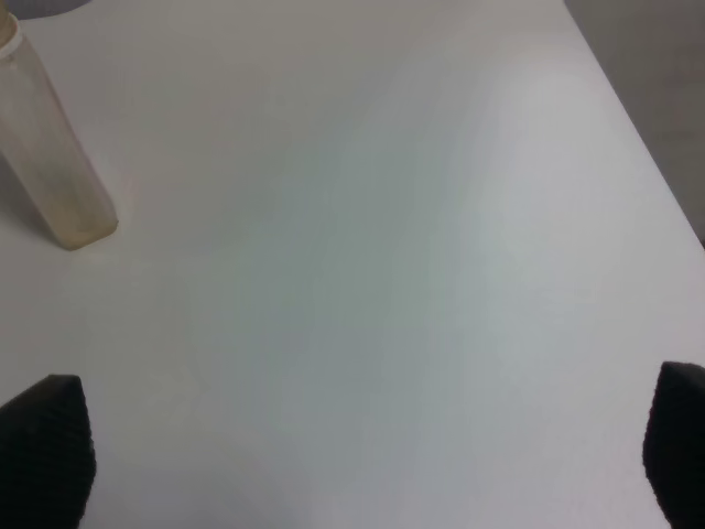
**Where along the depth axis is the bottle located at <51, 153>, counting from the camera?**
44.6 centimeters

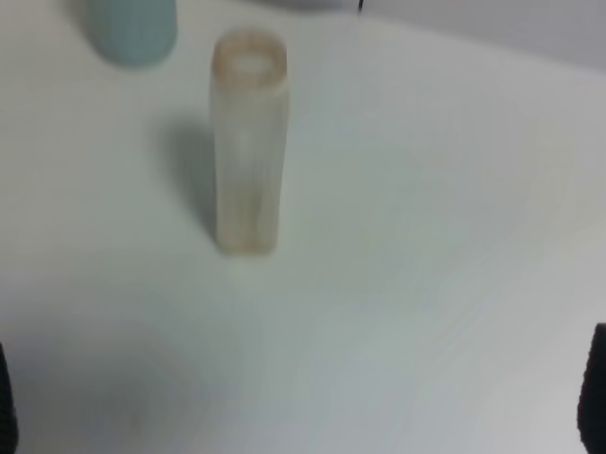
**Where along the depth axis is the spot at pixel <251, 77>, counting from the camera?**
35.0 centimeters

